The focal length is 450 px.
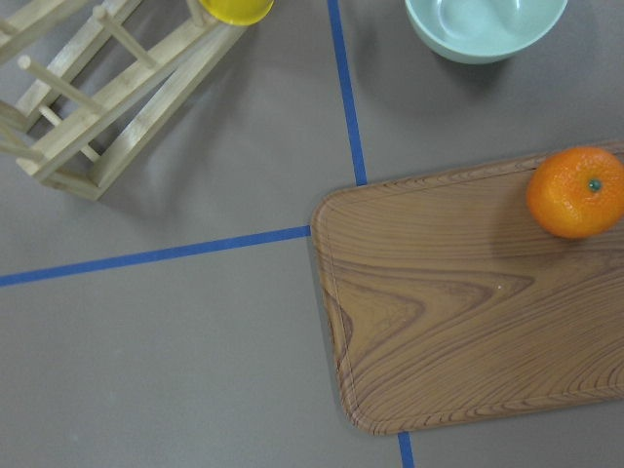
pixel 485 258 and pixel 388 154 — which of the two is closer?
pixel 485 258

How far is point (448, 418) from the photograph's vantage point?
14.88 inches

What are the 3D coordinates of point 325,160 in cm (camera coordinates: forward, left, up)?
(41.7, -1.2, 7.0)

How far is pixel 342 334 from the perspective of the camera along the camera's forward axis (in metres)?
0.391

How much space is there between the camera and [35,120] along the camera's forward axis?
1.429 feet

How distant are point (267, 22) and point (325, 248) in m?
0.222

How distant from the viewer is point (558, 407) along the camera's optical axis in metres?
0.372

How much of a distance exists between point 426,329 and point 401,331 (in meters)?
0.021

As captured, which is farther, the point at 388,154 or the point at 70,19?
the point at 70,19

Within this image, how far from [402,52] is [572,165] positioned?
0.179 m

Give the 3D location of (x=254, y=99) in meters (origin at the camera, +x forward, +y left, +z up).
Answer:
(0.426, 0.054, 0.128)

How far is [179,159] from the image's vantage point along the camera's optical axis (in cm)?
42.7

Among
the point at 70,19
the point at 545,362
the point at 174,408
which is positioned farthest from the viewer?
the point at 70,19

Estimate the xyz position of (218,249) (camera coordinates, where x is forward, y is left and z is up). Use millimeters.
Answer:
(418, 86, -11)

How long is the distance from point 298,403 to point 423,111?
28.4cm

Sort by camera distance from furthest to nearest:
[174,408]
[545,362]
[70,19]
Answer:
[70,19]
[174,408]
[545,362]

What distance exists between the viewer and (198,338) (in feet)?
1.352

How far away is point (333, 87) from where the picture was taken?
1.381 ft

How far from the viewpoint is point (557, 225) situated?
354 mm

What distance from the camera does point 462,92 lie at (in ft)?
1.349

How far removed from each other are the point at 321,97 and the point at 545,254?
24.0cm

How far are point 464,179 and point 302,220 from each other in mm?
146

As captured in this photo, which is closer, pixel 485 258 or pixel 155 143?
pixel 485 258
